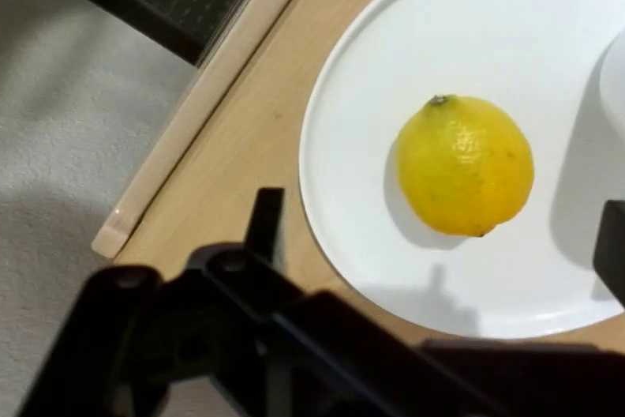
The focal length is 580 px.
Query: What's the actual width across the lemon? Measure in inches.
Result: 2.6
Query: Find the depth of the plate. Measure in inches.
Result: 11.6
